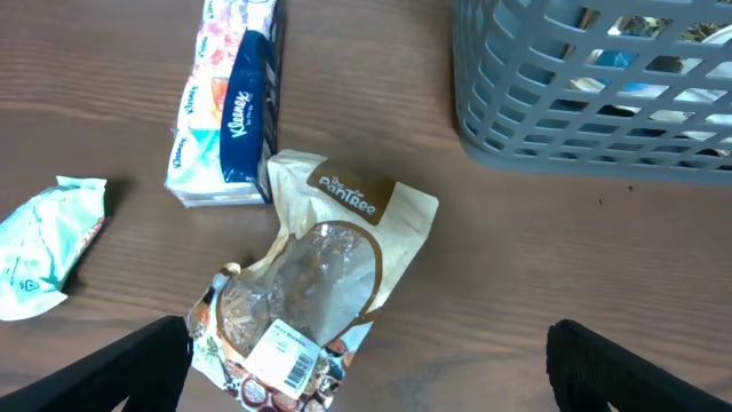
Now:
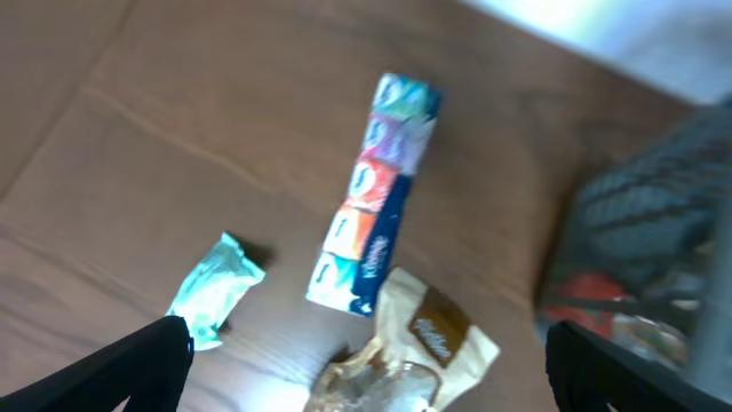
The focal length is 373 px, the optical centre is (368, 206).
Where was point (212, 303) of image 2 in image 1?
[38, 242]
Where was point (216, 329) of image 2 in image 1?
[57, 282]
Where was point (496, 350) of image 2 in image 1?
[436, 202]
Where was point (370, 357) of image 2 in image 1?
[279, 249]
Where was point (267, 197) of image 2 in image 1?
[111, 128]
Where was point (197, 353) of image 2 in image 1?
[37, 334]
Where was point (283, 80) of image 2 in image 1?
[111, 21]
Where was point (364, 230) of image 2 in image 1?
[221, 95]
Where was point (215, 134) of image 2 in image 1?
[35, 85]
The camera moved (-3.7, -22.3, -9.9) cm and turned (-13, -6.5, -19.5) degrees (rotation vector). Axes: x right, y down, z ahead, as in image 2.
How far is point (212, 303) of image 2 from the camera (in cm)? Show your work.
Same point in image 1: (38, 242)
Lens distortion: small
With the camera's turn undone = (38, 242) rotated by (13, 6.5, 19.5) degrees = (117, 59)
Parallax in y = 59 − 303 = -244 px
Pixels from centre = 59 − 206 = -147 px
Depth = (focal length × move down − pixels from centre × move ahead) ÷ parallax = (373 × (-22.3) − (-147) × (-9.9)) ÷ (-244) = (-8317.9 − 1455.3) ÷ (-244) = -9773.2 ÷ (-244) = 40.1 cm
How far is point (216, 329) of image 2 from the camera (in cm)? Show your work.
Same point in image 1: (57, 282)
Lens distortion: small
With the camera's turn undone = (57, 282) rotated by (13, 6.5, 19.5) degrees = (126, 102)
Parallax in y = 102 − 329 = -227 px
Pixels from centre = 102 − 206 = -104 px
Depth = (focal length × move down − pixels from centre × move ahead) ÷ parallax = (373 × (-22.3) − (-104) × (-9.9)) ÷ (-227) = (-8317.9 − 1029.6) ÷ (-227) = -9347.5 ÷ (-227) = 41.2 cm
